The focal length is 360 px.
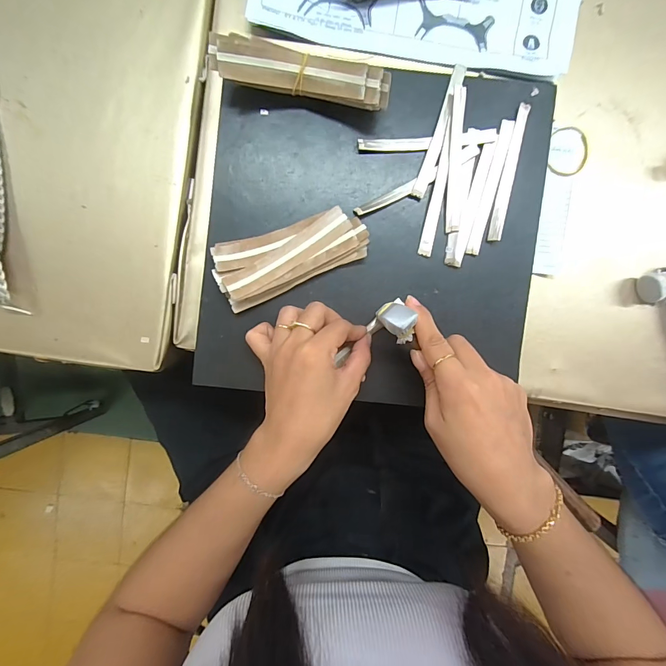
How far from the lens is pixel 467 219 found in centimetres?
32.5

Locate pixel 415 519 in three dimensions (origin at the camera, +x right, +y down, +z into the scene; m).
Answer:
(0.089, 0.201, 0.385)

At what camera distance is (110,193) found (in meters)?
0.34

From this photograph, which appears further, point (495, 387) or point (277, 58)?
point (277, 58)

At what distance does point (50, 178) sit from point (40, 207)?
29mm

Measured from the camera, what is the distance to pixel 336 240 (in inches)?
12.47

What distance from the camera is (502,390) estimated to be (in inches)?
10.09

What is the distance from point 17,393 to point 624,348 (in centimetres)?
126.6

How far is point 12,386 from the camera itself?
0.93 m

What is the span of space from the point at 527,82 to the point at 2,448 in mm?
1076

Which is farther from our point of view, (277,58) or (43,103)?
(43,103)

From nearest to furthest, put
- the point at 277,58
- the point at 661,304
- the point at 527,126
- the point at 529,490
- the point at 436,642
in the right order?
the point at 436,642 < the point at 529,490 < the point at 277,58 < the point at 527,126 < the point at 661,304

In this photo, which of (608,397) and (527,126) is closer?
(527,126)

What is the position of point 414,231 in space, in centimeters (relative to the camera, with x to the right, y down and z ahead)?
(7.4, -9.3, 32.7)

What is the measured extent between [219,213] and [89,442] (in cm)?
105.0

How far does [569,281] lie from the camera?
0.35 meters

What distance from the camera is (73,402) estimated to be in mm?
1015

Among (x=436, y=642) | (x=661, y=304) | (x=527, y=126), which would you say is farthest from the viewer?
(x=661, y=304)

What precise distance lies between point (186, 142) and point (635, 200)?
0.44 metres

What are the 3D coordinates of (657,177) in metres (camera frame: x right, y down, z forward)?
(0.317, -0.152, 0.349)

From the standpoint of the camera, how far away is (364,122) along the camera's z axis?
1.056 feet

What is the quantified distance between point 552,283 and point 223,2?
1.361 feet

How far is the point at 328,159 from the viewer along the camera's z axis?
0.32 meters
